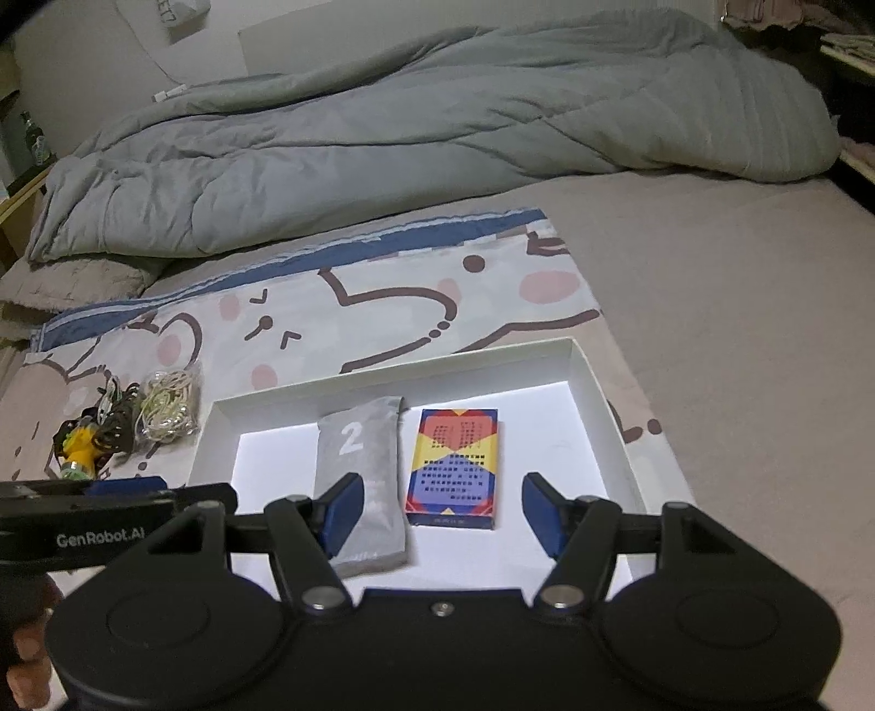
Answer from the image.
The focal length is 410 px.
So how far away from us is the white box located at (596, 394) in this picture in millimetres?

277 millimeters.

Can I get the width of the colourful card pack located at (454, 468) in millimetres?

62 millimeters.

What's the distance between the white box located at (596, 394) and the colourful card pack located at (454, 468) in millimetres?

113 millimeters.

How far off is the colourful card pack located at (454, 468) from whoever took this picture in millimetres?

279 millimeters.

